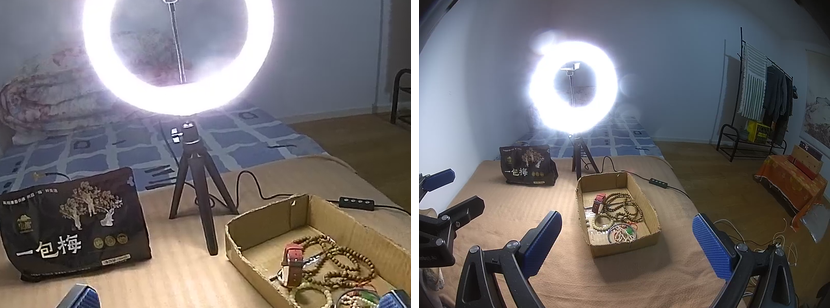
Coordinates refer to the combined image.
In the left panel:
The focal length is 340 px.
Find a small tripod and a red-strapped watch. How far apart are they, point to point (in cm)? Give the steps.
Small tripod: pixel (190, 139), depth ≈ 51.0 cm
Red-strapped watch: pixel (293, 263), depth ≈ 42.0 cm
Offset in the image plane ≈ 22.4 cm
Depth offset = 51.0 - 42.0 = 9.0 cm
Total distance = sqrt(offset in the image plane^2 + depth offset^2) = sqrt(22.4^2 + 9.0^2) = 24.1 cm
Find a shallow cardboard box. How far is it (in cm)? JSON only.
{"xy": [405, 256], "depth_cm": 41.1}
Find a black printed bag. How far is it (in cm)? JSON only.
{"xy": [73, 226], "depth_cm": 47.4}
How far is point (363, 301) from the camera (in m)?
0.409
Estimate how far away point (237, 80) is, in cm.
46.0
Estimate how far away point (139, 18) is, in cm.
140.3
